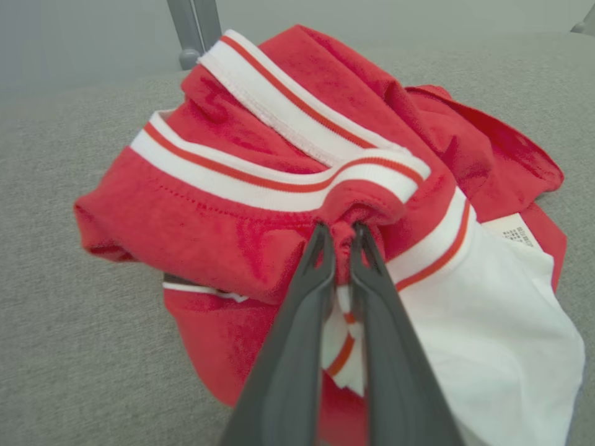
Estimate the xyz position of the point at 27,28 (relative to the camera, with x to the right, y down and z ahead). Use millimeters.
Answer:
(-399, -287, 459)

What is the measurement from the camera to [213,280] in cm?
10.4

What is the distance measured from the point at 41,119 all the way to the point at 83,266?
162 mm

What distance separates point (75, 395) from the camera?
0.145 m

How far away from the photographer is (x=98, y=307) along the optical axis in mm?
166

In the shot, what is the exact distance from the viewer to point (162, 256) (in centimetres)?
10.4

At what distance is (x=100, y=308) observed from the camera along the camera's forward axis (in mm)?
166

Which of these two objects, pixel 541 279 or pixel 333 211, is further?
pixel 541 279

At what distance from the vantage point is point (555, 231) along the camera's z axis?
173mm

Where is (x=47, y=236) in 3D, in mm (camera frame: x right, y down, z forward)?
(-145, 8, 190)

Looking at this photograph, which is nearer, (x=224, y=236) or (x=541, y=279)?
(x=224, y=236)

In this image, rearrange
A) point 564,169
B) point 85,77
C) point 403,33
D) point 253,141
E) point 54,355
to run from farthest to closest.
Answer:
point 403,33, point 85,77, point 564,169, point 54,355, point 253,141

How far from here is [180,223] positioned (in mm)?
107

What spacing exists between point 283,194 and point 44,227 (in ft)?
0.544

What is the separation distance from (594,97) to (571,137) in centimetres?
9.8

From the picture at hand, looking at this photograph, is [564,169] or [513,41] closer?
[564,169]

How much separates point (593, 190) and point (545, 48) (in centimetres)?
26.1

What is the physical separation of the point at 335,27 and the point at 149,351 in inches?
24.79

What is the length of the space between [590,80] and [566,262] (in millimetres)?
275

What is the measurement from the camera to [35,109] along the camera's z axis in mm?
270

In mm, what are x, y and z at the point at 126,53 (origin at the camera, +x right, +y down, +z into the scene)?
(-287, -285, 524)

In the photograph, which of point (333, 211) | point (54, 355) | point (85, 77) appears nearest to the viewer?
point (333, 211)

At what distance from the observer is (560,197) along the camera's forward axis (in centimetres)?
19.8
